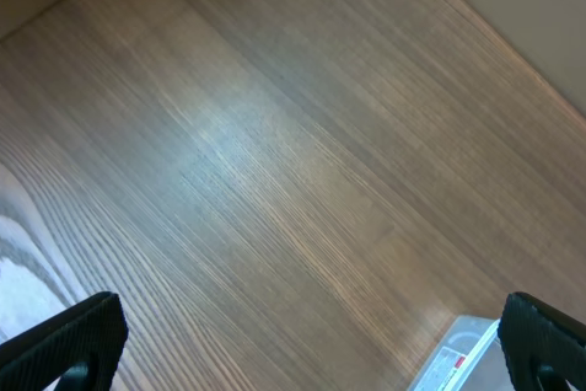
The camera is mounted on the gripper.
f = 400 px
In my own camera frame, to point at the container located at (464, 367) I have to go down.
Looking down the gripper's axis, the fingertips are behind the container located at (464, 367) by 16 centimeters.
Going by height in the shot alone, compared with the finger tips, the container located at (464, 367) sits lower.
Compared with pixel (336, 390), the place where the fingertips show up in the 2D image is higher.
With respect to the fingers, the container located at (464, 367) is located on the right.
